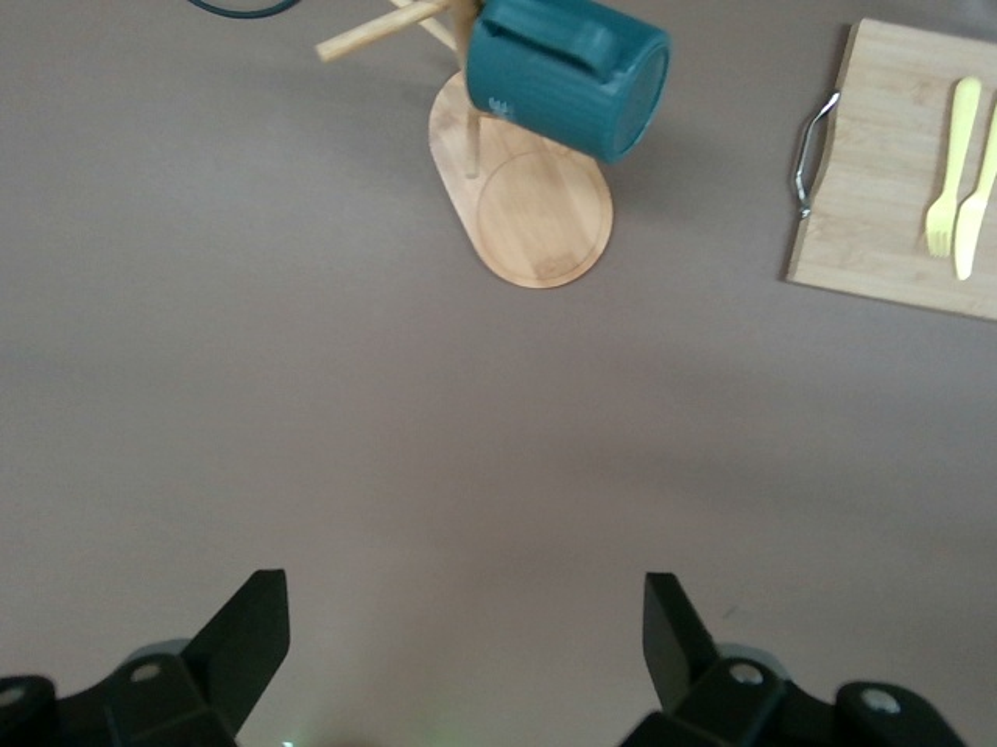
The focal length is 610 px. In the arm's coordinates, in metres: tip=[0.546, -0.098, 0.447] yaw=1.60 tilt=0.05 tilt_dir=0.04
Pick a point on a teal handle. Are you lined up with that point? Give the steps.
Teal handle: pixel (549, 27)
Spot straight below the gripper: (493, 382)
Gap right in the image ≈ 0.040 m
Gap up in the image ≈ 0.226 m
Image right, in the arm's axes = (cos(yaw), sin(yaw)) = (cos(1.60), sin(1.60)) = (-0.029, 1.000)
Image up, in the arm's axes = (-sin(yaw), cos(yaw)) = (-1.000, -0.029)
Move = gap right * image right + gap up * image up = 0.040 * (-0.029, 1.000) + 0.226 * (-1.000, -0.029) = (-0.227, 0.033) m
Target = tip + move = (0.546, -0.098) + (-0.227, 0.033) = (0.319, -0.065) m
Distance to move = sqrt((-0.227)^2 + 0.033^2) = 0.229 m
Lined up (within 0.02 m)? 0.229 >= 0.02, so no
